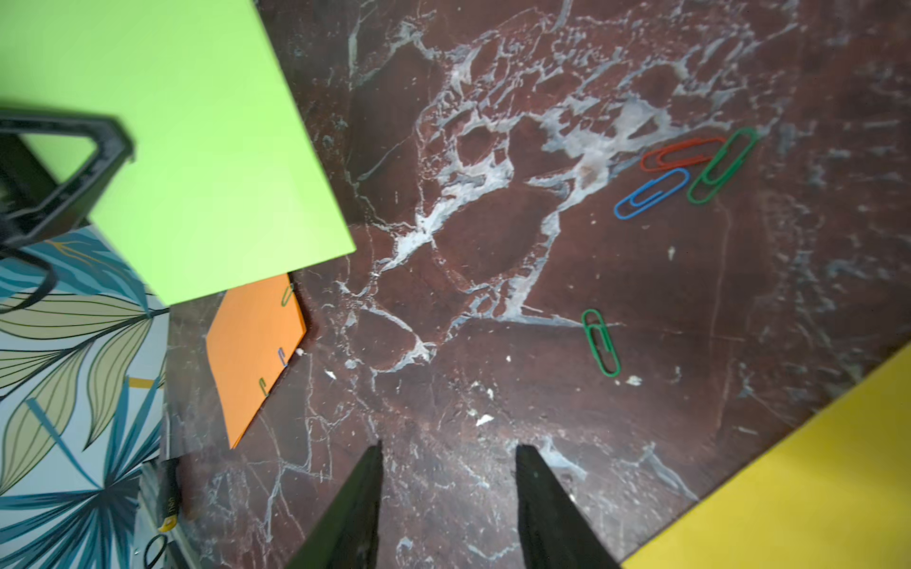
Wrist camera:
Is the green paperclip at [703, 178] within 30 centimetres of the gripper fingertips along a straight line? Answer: yes
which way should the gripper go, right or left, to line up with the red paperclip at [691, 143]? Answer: right
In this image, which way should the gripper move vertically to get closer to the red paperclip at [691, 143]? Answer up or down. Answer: up
